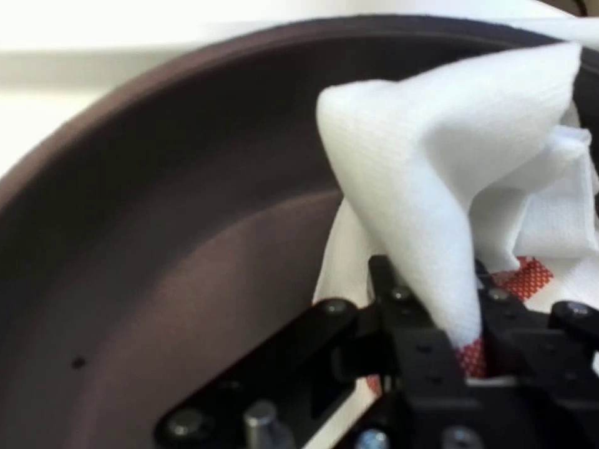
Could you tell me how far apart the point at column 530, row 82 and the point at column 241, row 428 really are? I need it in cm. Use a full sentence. Measured in 3D, the distance from the point at column 530, row 82 to the point at column 241, row 428 is 10.4 centimeters.
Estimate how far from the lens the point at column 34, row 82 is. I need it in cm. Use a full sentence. The estimated depth of the point at column 34, row 82 from the camera is 20.9 centimeters.
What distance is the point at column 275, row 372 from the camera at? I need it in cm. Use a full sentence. Relative to the camera, the point at column 275, row 372 sits at a depth of 9.5 centimeters.
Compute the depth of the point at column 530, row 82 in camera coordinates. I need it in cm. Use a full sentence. Relative to the camera, the point at column 530, row 82 sits at a depth of 11.1 centimeters.
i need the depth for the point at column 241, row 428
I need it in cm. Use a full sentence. The camera depth at the point at column 241, row 428 is 8.3 centimeters.
